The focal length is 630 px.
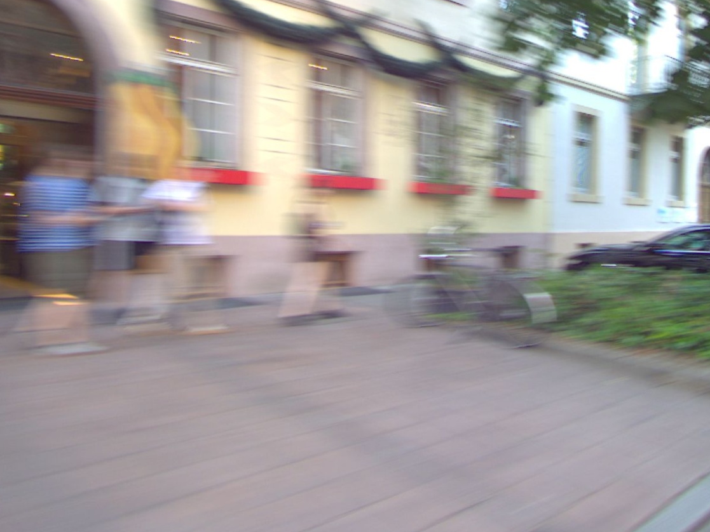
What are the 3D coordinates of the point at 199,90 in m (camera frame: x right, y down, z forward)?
(-2.16, -2.34, 8.66)

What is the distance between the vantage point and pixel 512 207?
13.3 meters

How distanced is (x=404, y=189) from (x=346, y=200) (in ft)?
4.48

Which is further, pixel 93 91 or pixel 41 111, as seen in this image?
pixel 41 111

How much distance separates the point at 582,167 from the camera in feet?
50.9

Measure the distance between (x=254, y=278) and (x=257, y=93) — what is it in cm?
257

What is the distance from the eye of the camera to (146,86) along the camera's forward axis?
26.0 feet

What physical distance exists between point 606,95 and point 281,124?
1006cm

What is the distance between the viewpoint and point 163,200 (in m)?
6.22

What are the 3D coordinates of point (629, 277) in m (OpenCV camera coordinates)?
(3.12, 0.12, 7.10)

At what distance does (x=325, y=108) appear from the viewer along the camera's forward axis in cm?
1075

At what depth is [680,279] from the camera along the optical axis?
6.85 metres

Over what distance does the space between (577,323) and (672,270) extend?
1887 millimetres

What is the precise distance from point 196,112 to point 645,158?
13194 millimetres

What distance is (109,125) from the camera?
7958mm

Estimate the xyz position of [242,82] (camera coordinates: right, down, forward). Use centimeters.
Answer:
(-160, -252, 886)

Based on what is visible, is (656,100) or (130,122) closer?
(656,100)

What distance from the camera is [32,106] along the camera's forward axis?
864 centimetres

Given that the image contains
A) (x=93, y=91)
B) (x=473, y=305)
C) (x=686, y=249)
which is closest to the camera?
(x=473, y=305)

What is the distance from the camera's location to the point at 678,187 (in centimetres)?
1951

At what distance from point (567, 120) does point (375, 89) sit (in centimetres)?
624

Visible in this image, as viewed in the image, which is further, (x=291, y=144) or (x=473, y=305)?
(x=291, y=144)

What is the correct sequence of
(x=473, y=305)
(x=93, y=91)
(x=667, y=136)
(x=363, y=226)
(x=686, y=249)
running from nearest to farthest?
(x=473, y=305) < (x=93, y=91) < (x=686, y=249) < (x=363, y=226) < (x=667, y=136)
